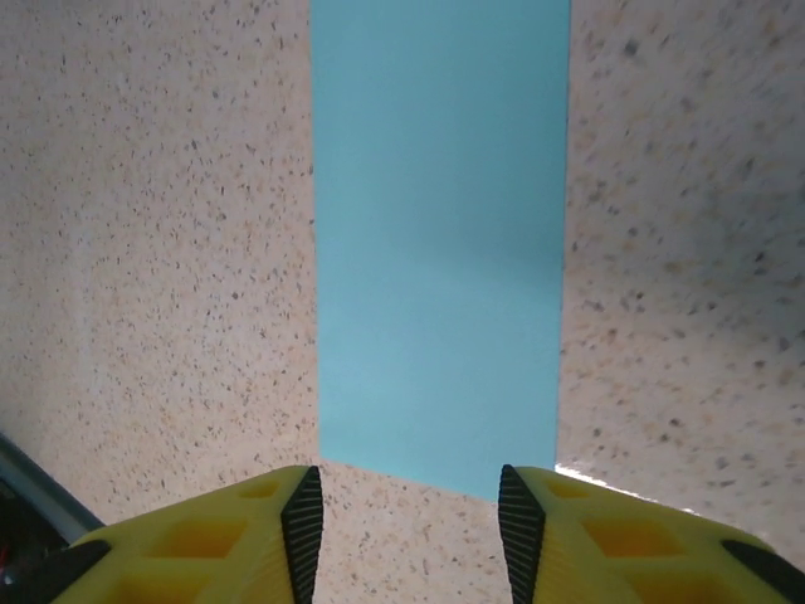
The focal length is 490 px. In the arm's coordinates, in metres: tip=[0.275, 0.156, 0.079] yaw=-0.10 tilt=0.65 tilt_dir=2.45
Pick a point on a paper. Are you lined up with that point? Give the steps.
Paper: at (440, 95)
Where the gripper would land if lowered straight down: (535, 394)
Offset right in the picture ≈ -0.033 m
Offset up in the picture ≈ 0.095 m
Picture right, in the arm's axes = (cos(yaw), sin(yaw)) = (cos(-0.10), sin(-0.10)) = (0.995, -0.100)
Picture up, in the arm's axes = (-sin(yaw), cos(yaw)) = (0.100, 0.995)
Move = offset right × picture right + offset up × picture up = -0.033 × (0.995, -0.100) + 0.095 × (0.100, 0.995) = (-0.023, 0.098) m
Goal = tip + move = (0.275, 0.156) + (-0.023, 0.098) = (0.252, 0.254) m
Distance to move = √((-0.023)² + 0.098²) = 0.101 m
Lined up (within 0.02 m)? 0.101 ≥ 0.02, so no
